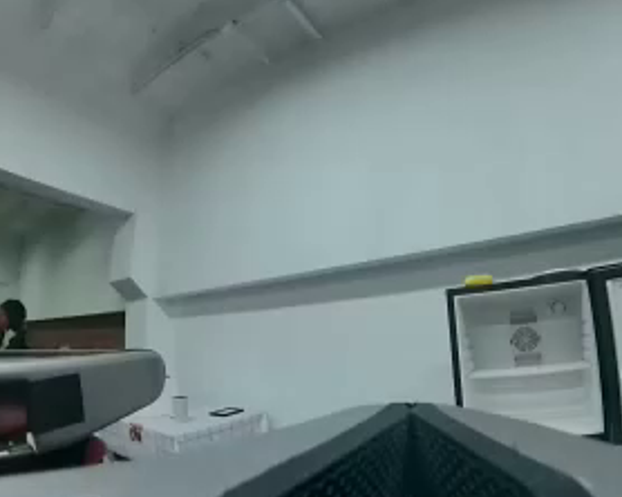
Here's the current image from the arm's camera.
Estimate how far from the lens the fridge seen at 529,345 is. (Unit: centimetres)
88.8 cm

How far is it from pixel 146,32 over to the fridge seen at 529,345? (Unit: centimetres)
306.7 cm

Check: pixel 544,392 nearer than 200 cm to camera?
yes

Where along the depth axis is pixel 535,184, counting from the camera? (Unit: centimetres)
112.9 cm

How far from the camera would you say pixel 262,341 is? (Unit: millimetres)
2005 mm

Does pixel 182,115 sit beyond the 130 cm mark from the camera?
yes

